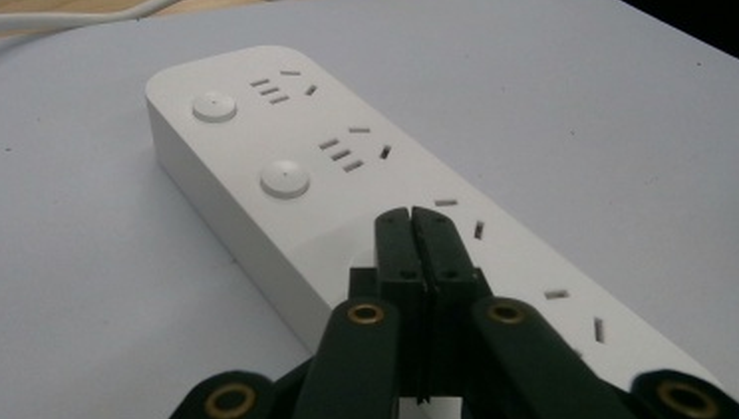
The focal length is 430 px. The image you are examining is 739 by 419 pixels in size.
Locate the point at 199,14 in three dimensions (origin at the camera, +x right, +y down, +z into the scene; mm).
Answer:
(-99, -113, 252)

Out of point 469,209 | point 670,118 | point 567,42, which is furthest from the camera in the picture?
point 567,42

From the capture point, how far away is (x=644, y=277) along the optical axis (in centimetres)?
17.1

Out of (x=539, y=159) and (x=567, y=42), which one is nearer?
(x=539, y=159)

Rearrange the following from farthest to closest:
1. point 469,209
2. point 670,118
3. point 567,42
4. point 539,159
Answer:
point 567,42 → point 670,118 → point 539,159 → point 469,209

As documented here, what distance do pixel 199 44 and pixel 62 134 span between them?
0.09 metres

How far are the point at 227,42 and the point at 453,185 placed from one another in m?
0.16

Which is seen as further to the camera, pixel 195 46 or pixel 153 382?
pixel 195 46

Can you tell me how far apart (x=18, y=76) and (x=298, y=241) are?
0.17 m

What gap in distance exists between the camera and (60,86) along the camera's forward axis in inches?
7.48

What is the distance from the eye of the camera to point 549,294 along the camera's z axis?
0.393ft

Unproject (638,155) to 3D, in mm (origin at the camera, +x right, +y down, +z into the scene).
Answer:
(143, -28, 229)

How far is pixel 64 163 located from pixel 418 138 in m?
0.15

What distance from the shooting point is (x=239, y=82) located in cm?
16.1

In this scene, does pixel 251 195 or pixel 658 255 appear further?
pixel 658 255

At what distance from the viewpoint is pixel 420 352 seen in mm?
79

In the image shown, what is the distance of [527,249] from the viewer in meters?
0.13

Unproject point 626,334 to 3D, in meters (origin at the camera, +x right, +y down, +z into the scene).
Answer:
(0.069, 0.034, 0.114)

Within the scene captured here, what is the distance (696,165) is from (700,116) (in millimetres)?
61

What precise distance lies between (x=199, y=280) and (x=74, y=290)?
3.6 centimetres

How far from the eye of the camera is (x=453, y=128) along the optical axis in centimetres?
21.8

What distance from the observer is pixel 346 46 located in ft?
0.84

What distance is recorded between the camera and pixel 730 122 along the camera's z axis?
0.891ft
